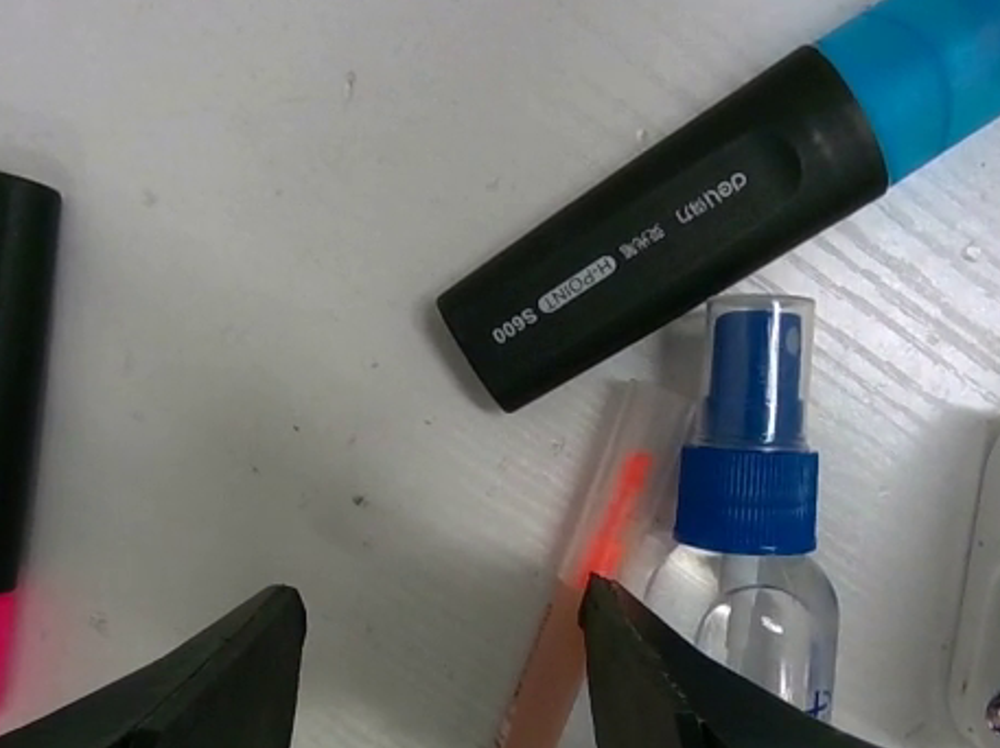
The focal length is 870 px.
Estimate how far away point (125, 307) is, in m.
0.157
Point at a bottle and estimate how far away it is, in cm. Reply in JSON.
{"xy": [742, 587], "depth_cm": 14.2}
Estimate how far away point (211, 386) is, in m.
0.159
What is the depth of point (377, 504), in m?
0.161
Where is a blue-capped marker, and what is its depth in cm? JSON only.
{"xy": [917, 73], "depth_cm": 13.3}
